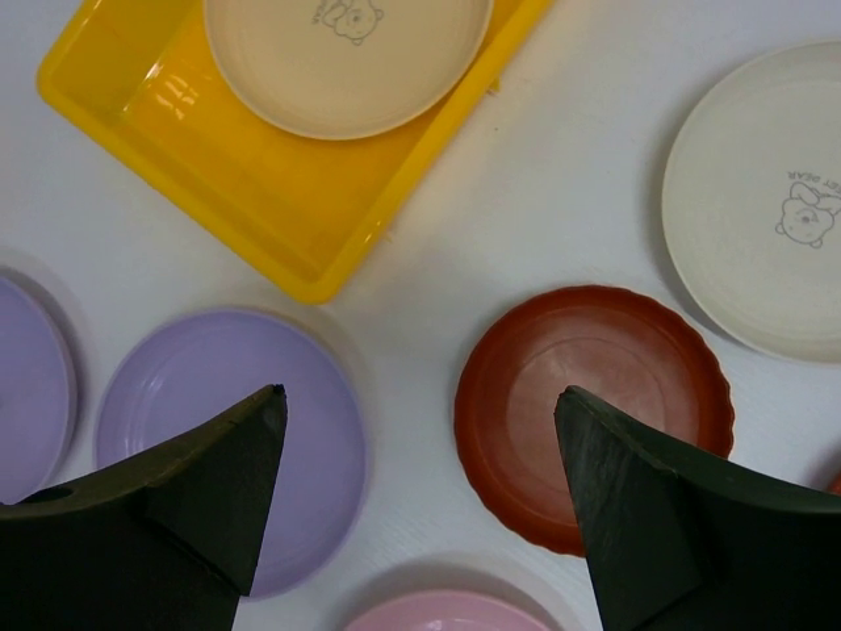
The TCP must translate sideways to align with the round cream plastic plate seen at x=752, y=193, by 21.4 cm right.
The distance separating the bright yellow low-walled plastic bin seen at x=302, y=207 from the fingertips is 26.0 cm.
